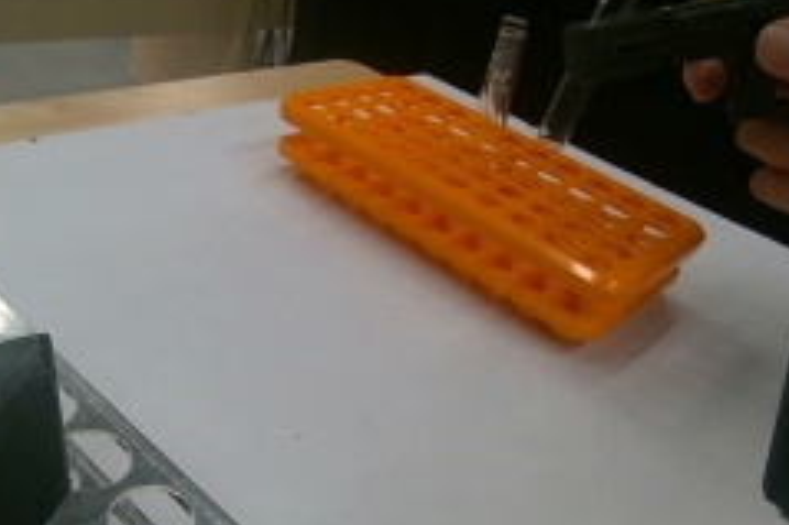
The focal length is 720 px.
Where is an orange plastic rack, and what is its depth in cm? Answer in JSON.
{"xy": [536, 226], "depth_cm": 37.4}
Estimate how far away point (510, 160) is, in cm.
44.0
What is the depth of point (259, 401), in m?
0.303
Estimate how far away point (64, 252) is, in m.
0.358
